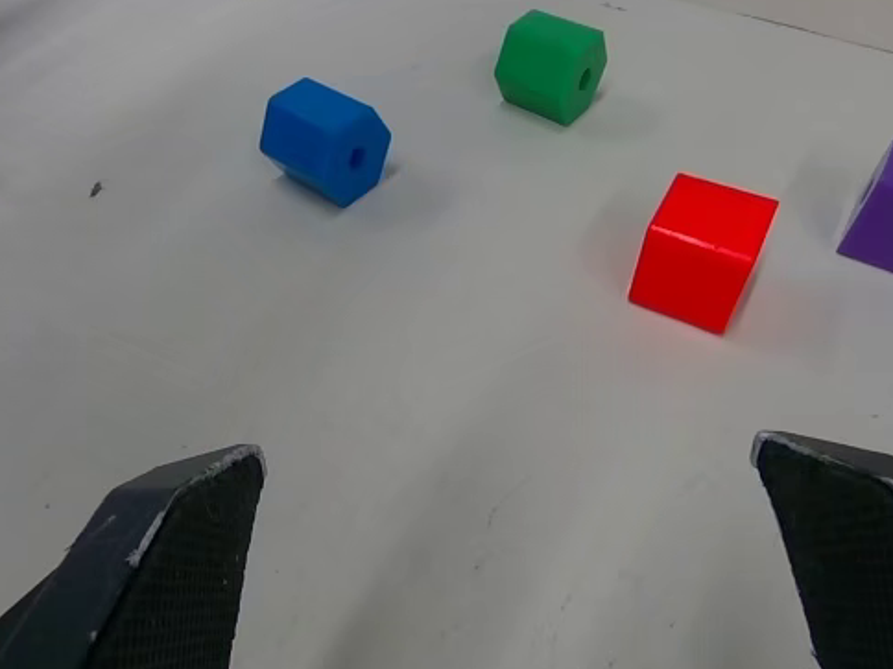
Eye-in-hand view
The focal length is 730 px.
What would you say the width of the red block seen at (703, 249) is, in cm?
Approximately 2.9 centimetres.
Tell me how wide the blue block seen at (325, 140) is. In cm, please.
I'd estimate 4.1 centimetres.
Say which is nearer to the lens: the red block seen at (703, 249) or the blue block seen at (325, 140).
The red block is closer to the camera.
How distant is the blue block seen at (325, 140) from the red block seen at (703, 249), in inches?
Looks like 4.4 inches.
